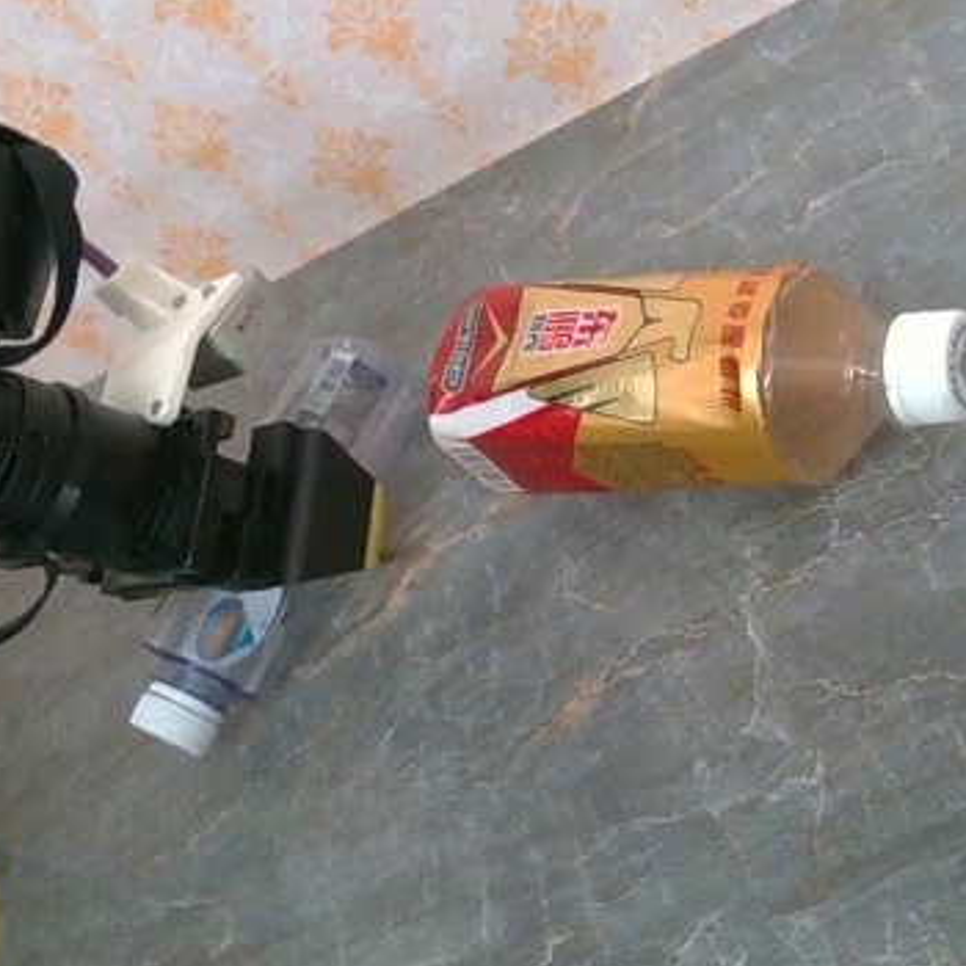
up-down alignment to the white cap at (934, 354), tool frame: 21 millimetres down
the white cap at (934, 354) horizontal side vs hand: right
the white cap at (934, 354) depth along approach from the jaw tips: 193 millimetres
